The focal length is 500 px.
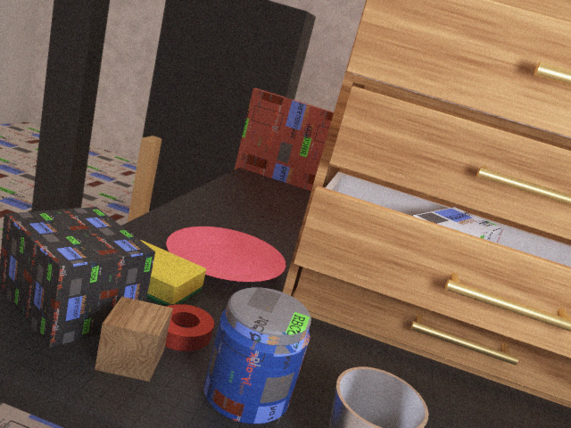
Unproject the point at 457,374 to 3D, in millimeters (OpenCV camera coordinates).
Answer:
(226, 212, 652)

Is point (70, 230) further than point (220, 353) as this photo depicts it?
Yes

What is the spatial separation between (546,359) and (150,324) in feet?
1.591

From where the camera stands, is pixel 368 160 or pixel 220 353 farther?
pixel 368 160

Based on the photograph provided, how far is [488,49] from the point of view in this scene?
0.438 m

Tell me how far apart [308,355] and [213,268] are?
0.216 metres

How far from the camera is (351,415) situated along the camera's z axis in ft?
1.305

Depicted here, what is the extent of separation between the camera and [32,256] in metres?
0.524

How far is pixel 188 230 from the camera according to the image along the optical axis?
835 millimetres

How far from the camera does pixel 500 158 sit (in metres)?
0.533

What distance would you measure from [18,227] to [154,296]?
0.174 meters

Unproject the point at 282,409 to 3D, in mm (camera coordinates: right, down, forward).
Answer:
(-3, 190, 490)

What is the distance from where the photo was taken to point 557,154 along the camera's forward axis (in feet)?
1.701

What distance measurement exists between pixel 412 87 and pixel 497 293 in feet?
0.750

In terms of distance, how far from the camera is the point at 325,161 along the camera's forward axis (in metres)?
0.638

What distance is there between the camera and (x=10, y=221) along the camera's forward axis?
1.814 ft

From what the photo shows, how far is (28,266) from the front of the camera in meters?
0.532

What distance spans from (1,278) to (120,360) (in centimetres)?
19.1

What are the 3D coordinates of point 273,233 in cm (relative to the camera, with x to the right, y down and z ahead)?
(-2.2, 3.6, 96.2)

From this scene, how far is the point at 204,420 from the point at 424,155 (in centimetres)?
35.3
